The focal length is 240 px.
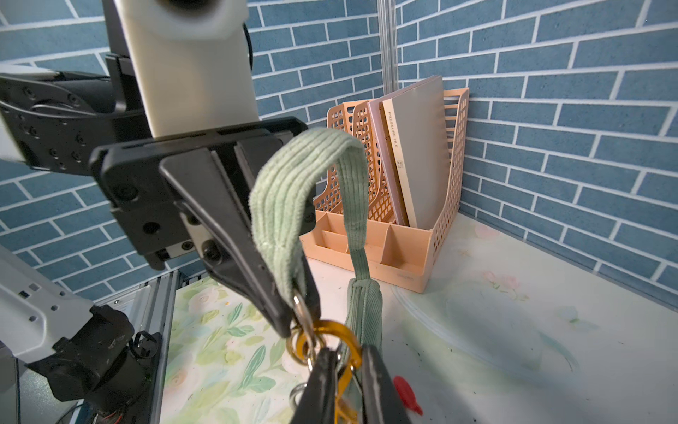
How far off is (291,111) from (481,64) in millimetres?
444

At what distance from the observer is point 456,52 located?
0.520 m

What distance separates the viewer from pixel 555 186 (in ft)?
1.470

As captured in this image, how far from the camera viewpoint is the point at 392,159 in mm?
422

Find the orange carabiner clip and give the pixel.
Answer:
[329, 325]

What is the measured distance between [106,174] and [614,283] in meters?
0.652

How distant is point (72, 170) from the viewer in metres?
0.173

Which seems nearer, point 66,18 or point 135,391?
point 135,391

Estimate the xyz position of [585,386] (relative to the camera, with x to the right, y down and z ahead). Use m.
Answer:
(0.304, 0.194, 0.296)

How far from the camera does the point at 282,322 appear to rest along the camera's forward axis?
3.48 inches

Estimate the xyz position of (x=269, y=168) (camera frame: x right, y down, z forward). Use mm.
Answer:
(-26, -17, 87)

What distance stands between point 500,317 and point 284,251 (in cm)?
43.2

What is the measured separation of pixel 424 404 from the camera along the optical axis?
307mm

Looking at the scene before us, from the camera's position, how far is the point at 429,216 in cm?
49.0

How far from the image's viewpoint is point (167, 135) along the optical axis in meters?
0.119

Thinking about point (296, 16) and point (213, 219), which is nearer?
point (213, 219)

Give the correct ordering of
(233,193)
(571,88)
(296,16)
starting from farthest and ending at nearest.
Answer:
(296,16), (571,88), (233,193)

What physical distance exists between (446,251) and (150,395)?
59.0 centimetres
